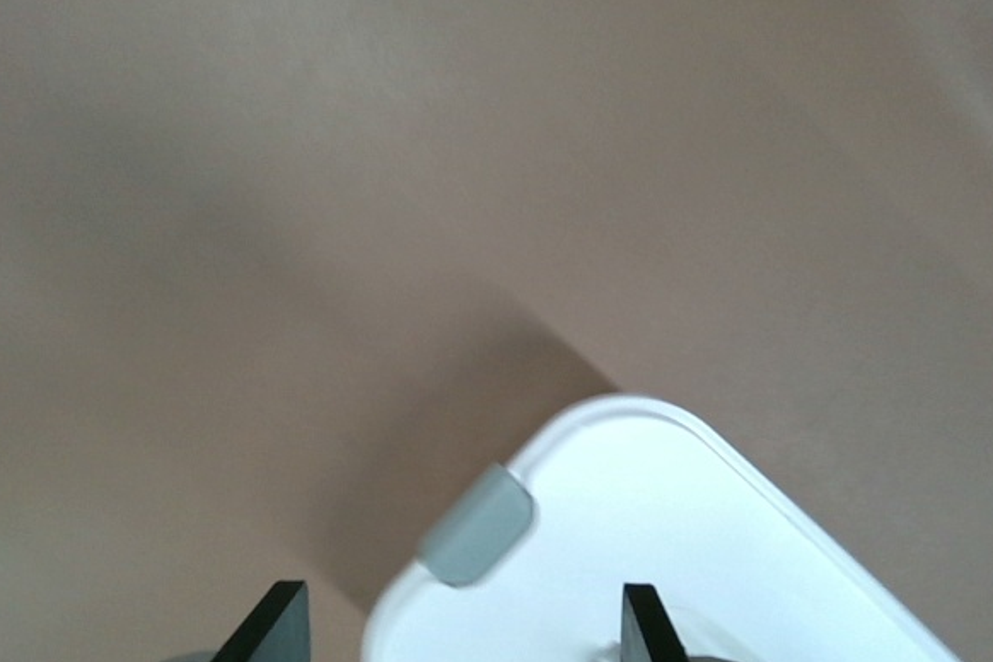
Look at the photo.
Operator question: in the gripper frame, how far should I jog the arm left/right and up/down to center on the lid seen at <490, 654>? Right 0.002 meters / down 0.100 meters
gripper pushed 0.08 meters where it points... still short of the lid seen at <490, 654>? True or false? True
